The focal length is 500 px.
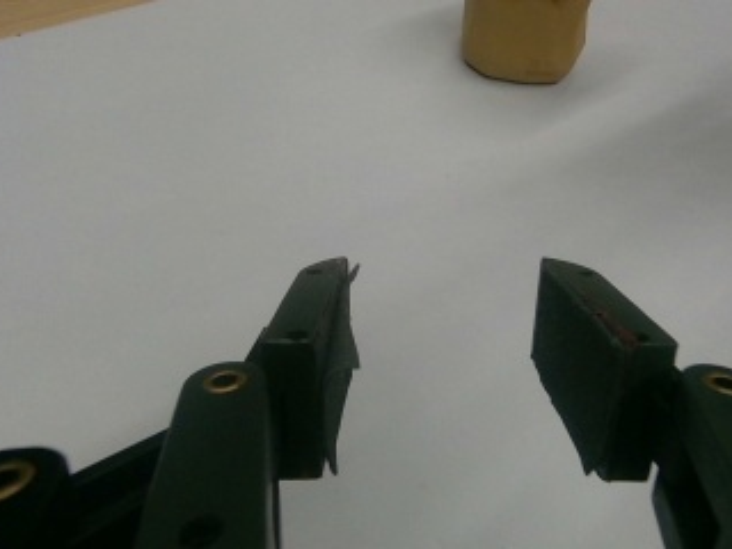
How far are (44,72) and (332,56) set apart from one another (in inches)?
6.89

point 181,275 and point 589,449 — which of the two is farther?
point 181,275

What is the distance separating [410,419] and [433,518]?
0.037m

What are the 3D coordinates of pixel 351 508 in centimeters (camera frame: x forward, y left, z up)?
(18.2, 0.5, -8.6)

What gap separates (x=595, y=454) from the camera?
0.254ft

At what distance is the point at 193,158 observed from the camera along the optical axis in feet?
0.906

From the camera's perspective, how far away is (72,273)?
234mm

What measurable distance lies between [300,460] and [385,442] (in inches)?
4.86

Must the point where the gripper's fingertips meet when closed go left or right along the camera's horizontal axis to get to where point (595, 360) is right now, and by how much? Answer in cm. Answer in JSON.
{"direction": "right", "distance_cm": 2.0}

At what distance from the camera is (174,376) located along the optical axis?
0.208 meters

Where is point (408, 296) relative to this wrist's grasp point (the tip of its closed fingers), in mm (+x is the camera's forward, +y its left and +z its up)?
(121, -4, -3)

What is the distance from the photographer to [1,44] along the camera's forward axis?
0.322 meters

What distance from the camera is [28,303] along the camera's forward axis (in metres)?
0.224

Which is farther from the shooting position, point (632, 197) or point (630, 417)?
point (632, 197)

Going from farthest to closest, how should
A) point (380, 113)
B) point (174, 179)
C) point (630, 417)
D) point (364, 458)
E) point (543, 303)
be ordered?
point (380, 113), point (174, 179), point (364, 458), point (543, 303), point (630, 417)

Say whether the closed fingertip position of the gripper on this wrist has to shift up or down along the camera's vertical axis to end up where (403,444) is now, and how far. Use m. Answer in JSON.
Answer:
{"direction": "down", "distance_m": 0.060}

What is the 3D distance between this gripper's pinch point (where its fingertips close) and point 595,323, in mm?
41

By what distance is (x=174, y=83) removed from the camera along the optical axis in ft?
1.018

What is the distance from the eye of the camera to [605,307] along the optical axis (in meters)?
0.080

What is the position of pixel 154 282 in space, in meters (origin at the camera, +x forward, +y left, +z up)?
(0.232, 0.096, -0.004)

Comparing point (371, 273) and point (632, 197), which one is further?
point (632, 197)

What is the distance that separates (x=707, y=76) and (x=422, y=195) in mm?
251

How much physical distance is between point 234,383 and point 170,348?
6.16 inches

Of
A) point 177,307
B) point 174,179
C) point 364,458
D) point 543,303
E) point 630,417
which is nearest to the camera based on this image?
point 630,417

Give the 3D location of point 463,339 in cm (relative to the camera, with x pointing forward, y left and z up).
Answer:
(22.2, -4.4, -2.9)

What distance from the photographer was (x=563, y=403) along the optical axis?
8.8 centimetres

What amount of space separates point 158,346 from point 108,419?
0.110 feet
